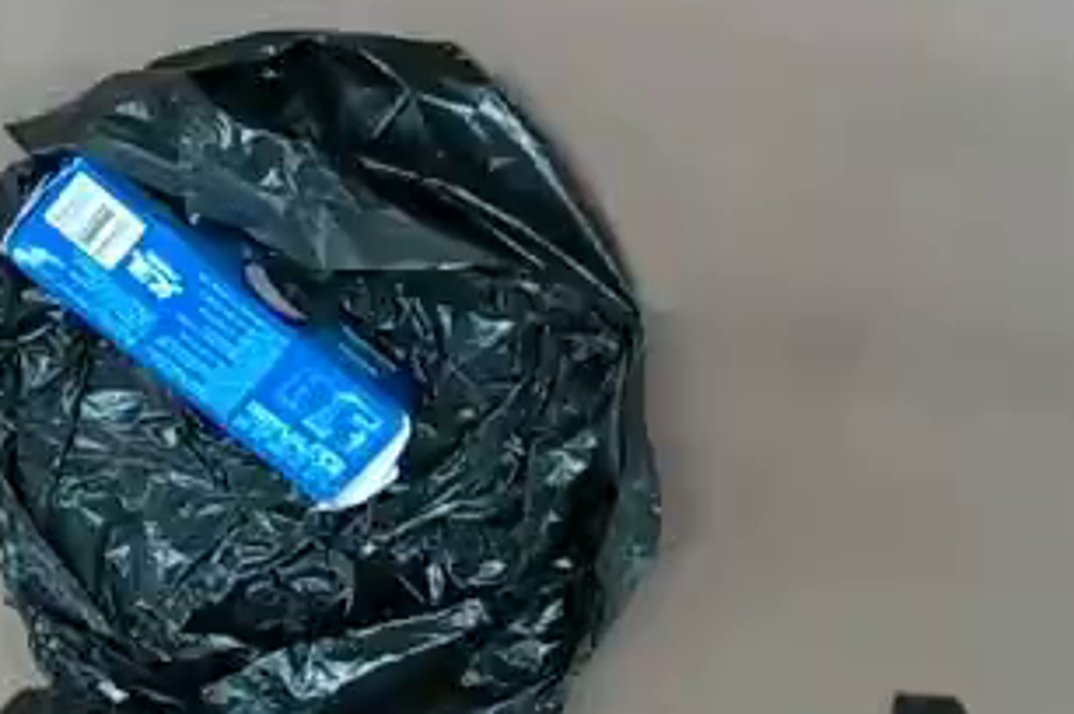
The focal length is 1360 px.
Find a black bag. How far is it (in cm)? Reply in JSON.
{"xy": [341, 673], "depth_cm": 63.8}
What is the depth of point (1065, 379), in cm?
63.5
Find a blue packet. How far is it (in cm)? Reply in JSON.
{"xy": [180, 292], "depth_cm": 55.9}
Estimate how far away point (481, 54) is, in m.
0.592
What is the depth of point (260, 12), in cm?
58.7
